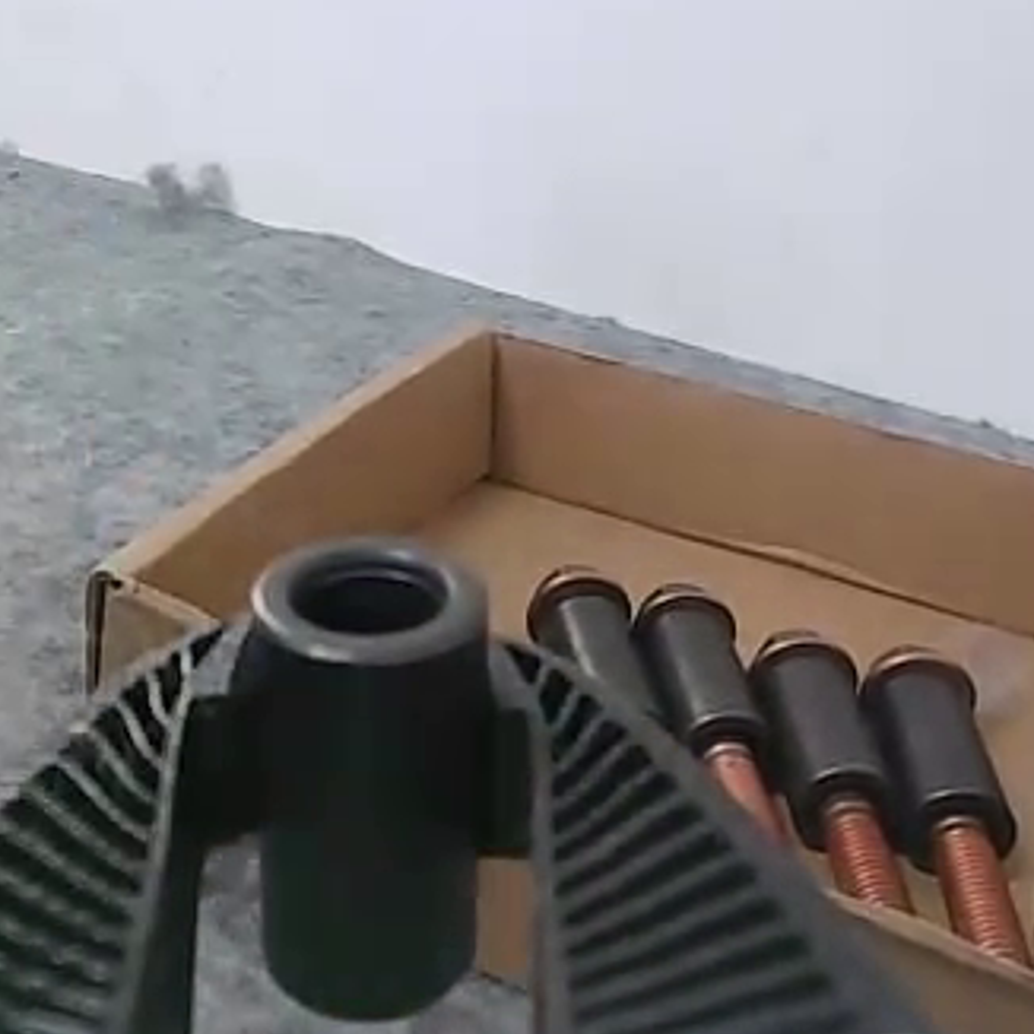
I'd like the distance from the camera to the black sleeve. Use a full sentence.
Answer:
The black sleeve is at a depth of 4in.
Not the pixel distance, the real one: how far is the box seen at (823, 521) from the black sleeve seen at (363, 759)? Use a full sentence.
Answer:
The box and the black sleeve sit about 10in from each other.
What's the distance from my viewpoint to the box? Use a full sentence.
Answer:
The distance between the camera and the box comes out to 13in.
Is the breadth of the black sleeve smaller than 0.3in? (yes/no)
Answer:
No
